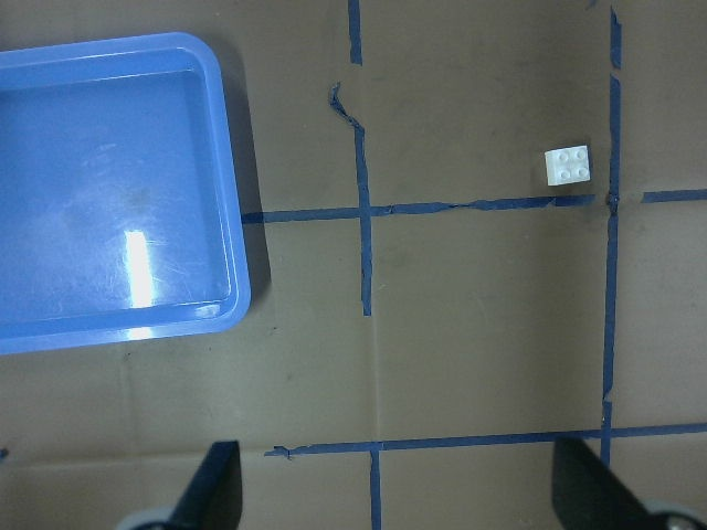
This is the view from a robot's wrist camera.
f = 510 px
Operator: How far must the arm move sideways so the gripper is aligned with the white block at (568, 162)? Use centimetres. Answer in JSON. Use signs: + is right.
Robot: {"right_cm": 18}
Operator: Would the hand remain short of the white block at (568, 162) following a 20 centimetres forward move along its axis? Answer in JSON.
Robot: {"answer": true}
